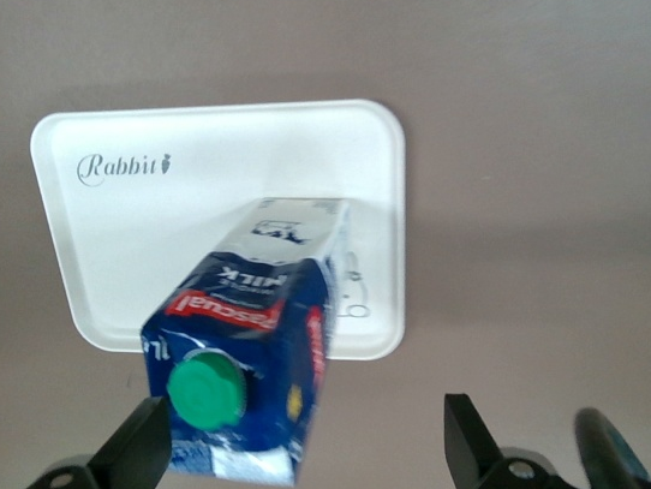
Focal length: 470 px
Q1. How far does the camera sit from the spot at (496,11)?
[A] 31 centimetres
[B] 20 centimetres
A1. A

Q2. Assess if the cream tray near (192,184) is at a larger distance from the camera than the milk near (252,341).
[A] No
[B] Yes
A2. B

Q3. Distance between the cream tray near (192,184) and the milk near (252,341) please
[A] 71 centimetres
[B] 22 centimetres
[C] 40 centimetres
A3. B

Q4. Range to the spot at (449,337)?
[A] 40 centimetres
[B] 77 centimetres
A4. A

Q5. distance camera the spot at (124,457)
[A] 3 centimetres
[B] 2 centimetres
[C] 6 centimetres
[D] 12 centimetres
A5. D

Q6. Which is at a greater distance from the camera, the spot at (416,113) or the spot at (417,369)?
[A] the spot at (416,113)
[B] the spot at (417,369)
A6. B

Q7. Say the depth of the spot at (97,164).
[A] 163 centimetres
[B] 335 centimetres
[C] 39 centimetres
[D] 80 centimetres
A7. C

